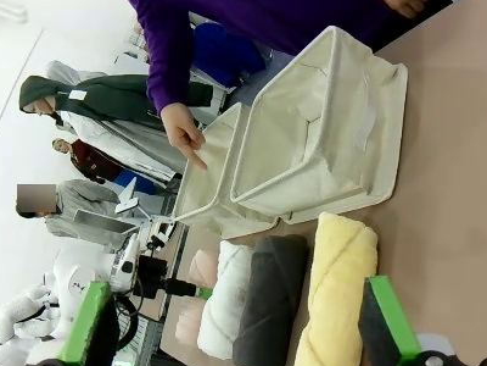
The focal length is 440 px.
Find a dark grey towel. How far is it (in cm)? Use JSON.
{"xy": [279, 260], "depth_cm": 65.4}
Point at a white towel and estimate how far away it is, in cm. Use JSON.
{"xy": [219, 325], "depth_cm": 74.4}
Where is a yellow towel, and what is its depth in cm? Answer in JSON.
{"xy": [328, 358], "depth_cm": 46.5}
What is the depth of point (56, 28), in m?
5.031
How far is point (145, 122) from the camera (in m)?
2.099
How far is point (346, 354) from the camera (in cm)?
46.7
